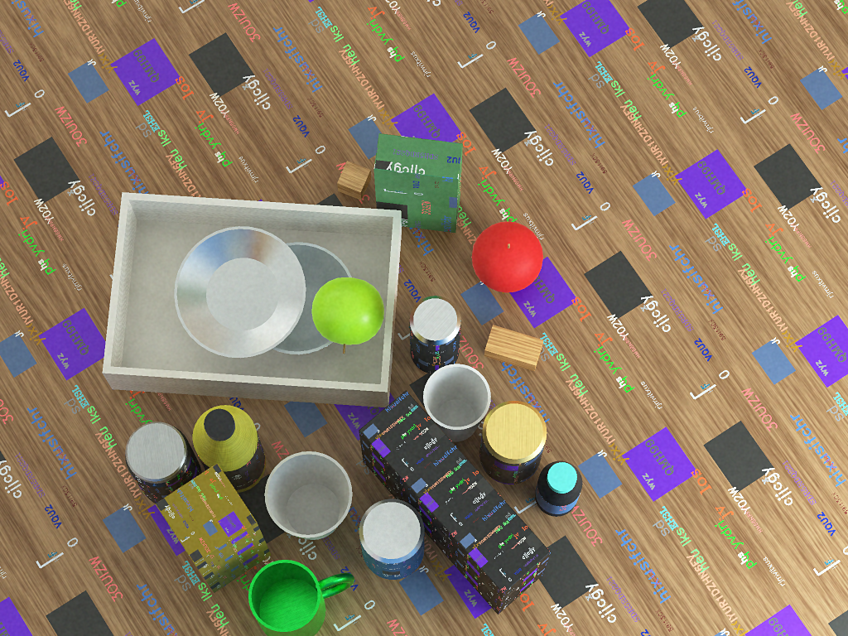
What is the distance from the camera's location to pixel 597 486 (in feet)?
7.645

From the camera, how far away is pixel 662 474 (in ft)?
7.656

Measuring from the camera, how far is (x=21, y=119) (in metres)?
2.438

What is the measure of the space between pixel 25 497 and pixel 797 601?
82.7cm

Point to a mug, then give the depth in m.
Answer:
[292,598], 2.295 m

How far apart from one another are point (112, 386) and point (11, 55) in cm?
40.9

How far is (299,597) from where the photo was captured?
229.5 cm

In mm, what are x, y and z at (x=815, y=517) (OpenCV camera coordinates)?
(417, 213, 2321)

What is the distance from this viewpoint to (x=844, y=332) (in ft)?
7.789

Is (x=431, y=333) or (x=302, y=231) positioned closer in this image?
(x=431, y=333)

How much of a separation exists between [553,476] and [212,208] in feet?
1.547

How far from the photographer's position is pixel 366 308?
2.260 meters

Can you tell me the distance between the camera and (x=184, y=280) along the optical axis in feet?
7.616

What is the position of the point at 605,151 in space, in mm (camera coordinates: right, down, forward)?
(203, -186, 2428)

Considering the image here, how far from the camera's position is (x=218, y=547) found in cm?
210.5

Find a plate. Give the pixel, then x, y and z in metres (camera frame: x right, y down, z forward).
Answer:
(239,291), at (-0.197, -0.028, 2.328)

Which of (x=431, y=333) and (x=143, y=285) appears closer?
(x=431, y=333)

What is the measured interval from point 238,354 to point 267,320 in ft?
0.163
